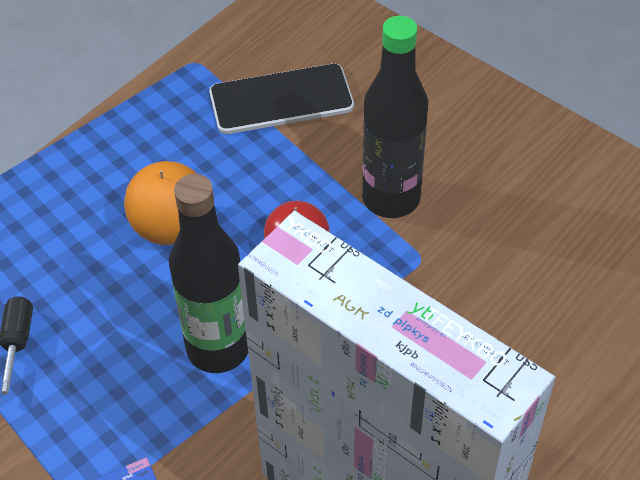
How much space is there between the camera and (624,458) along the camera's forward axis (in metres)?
1.04

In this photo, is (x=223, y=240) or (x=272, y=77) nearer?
(x=223, y=240)

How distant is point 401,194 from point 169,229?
23.0cm

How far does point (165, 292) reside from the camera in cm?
115.7

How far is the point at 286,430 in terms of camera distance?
0.93 m

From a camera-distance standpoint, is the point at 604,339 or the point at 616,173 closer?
the point at 604,339

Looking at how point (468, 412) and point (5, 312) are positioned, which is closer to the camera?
point (468, 412)

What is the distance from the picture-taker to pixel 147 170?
3.792 ft

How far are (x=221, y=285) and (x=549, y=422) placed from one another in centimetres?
32.0

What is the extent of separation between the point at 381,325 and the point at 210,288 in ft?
0.89

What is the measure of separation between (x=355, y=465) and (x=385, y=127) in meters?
0.35

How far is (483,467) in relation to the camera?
745 millimetres

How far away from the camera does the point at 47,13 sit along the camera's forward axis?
8.895 ft

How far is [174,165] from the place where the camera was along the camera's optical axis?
1160 millimetres

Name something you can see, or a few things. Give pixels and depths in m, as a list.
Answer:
- bottle (206, 281): 0.989 m

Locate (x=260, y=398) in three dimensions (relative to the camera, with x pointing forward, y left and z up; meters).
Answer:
(0.922, 0.046, -0.122)

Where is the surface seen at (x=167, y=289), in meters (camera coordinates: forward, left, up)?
(1.159, 0.148, -0.048)

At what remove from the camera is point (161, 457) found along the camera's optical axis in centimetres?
105.1
